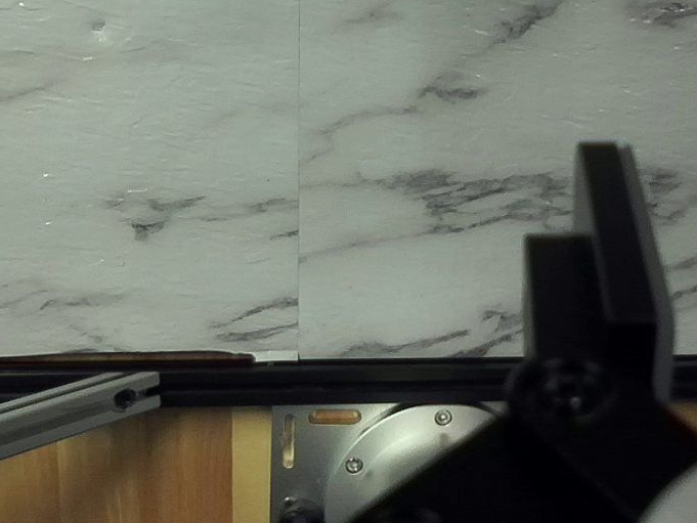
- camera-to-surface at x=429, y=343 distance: 608 millimetres
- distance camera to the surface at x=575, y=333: 114 millimetres
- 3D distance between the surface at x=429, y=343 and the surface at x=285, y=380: 81 millimetres
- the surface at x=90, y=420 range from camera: 566 millimetres
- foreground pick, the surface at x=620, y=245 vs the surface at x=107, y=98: The surface at x=620, y=245
